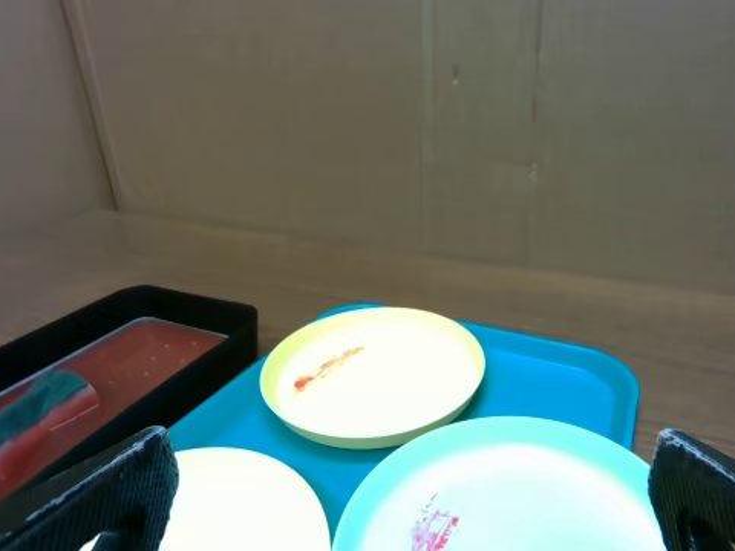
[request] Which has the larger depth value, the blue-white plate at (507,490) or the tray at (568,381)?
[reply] the tray
